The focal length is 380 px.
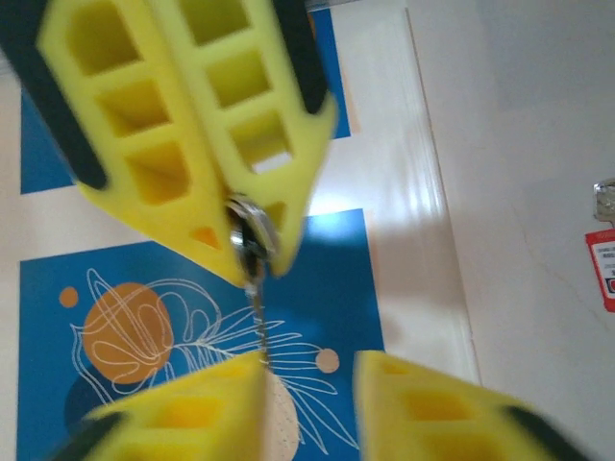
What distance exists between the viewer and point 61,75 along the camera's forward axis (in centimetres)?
6.3

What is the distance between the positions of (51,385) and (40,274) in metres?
0.19

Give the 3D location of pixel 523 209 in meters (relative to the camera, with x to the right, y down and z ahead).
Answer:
(0.190, -0.018, 0.332)

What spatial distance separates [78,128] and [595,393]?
1.123 feet

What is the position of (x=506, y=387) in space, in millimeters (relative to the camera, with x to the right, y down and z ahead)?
(232, 184, 436)

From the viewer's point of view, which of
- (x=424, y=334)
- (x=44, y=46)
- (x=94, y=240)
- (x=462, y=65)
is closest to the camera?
(x=44, y=46)

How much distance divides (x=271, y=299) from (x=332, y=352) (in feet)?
0.41

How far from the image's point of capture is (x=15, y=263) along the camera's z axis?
678 mm

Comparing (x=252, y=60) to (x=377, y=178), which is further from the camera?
(x=377, y=178)

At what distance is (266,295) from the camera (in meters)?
0.61

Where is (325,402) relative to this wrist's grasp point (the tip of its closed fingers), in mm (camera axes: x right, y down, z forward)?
(24, 226, 473)

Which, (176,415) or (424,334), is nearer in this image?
(176,415)

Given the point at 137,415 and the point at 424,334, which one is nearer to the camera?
the point at 137,415

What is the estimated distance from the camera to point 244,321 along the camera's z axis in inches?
23.78

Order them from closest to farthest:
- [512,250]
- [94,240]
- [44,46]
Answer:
[44,46] < [512,250] < [94,240]

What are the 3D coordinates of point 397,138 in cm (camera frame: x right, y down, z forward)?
(14.7, -15.0, 62.1)

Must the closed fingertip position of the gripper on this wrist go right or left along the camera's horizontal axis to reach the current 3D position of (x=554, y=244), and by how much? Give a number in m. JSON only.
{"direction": "right", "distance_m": 0.189}

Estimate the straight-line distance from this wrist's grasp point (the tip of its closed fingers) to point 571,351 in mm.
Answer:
286

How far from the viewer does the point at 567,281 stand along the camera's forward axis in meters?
0.28

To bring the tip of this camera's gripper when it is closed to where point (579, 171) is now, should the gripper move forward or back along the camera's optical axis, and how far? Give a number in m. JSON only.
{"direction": "forward", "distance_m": 0.153}

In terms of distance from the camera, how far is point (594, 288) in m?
0.25

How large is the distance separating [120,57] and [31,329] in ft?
2.50

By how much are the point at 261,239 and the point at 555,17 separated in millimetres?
284

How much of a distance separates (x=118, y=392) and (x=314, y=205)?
443 millimetres

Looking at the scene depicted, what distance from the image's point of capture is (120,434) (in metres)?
0.06

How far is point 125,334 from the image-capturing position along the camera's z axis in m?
0.63

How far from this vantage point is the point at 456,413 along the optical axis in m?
0.07
